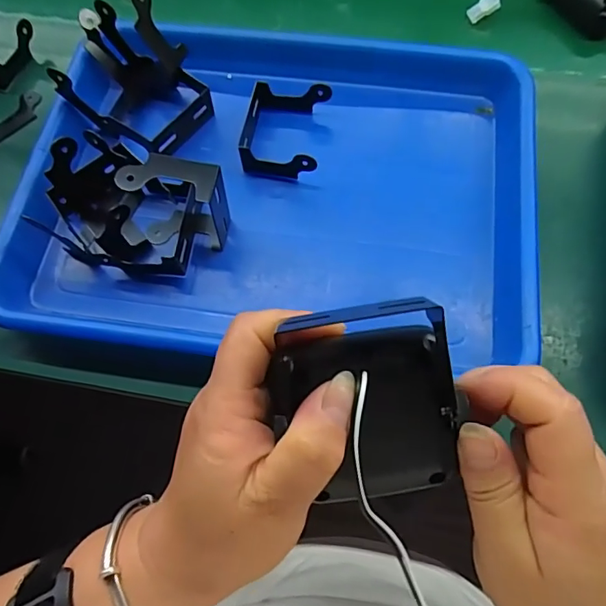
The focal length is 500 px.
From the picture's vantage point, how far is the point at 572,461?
174 millimetres

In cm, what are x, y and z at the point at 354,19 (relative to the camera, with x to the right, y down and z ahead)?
(4.4, -24.3, 42.4)

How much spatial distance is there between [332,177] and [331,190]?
1.1 centimetres

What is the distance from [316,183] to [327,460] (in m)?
0.226

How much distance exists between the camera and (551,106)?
1.248 ft

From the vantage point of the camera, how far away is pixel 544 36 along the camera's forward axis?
1.368 feet

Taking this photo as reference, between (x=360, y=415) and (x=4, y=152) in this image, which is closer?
(x=360, y=415)

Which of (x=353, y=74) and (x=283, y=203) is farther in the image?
(x=353, y=74)

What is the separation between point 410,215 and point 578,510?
21.3 centimetres

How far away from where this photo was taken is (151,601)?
0.642 ft

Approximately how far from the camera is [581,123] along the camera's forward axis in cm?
37.2

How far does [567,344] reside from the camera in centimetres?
30.1

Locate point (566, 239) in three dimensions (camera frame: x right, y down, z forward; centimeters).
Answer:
(17.7, -4.3, 33.4)

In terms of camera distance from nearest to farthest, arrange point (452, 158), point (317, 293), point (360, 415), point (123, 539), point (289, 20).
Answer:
point (360, 415), point (123, 539), point (317, 293), point (452, 158), point (289, 20)

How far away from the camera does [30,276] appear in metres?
0.320

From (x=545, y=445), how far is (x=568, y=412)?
1.4 cm

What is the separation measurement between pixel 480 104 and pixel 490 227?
104mm

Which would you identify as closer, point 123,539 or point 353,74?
point 123,539

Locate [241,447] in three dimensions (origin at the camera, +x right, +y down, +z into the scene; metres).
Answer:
(-0.022, 0.052, 0.178)

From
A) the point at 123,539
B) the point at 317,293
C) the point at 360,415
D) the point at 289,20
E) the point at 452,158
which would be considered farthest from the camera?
the point at 289,20

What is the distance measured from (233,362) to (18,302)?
0.194 metres

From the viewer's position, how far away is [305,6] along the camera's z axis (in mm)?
429

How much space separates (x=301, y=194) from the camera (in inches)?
13.54
